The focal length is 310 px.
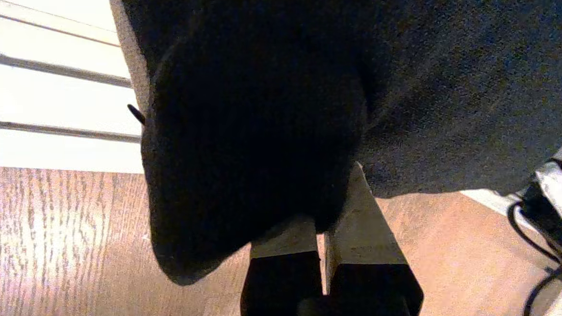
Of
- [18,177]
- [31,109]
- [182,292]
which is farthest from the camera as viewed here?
[182,292]

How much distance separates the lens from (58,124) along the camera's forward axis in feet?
0.695

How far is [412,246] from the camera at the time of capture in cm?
64.7

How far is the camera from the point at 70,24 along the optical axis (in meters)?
0.204

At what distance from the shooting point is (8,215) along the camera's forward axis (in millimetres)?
310

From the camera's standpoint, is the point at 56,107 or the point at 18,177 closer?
the point at 56,107

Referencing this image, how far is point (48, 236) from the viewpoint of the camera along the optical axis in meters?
0.336

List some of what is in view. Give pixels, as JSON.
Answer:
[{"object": "black garment", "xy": [261, 127]}]

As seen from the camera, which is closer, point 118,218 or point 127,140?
point 127,140

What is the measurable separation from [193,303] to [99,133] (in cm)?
34.9

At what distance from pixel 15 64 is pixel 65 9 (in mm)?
46

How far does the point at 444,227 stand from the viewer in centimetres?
68.0

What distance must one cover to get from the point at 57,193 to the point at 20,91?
6.57 inches

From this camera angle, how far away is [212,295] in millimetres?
492

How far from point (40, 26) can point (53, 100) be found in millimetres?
46

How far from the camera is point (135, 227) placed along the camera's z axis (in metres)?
0.385

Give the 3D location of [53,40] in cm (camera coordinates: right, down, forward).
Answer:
(-14.6, -7.6, 20.0)

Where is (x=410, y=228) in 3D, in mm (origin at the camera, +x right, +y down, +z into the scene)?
(258, 140, 619)
